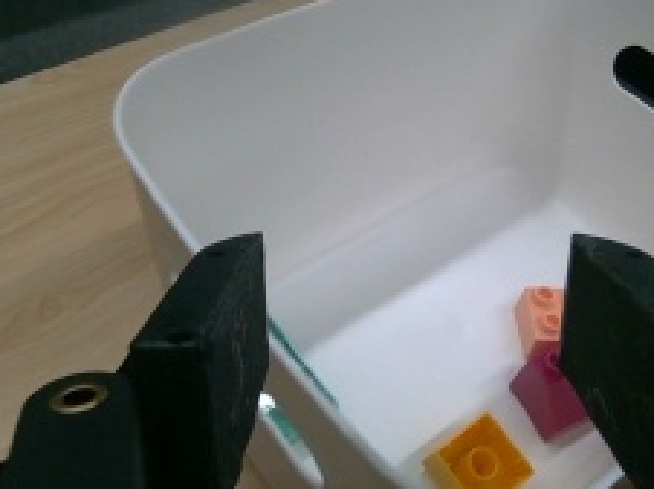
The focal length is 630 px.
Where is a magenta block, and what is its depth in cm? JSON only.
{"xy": [542, 386], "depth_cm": 27.6}
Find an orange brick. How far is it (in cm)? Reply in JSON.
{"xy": [476, 467], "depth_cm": 24.6}
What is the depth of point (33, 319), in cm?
30.4
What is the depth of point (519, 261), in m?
0.354
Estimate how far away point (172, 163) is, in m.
0.230
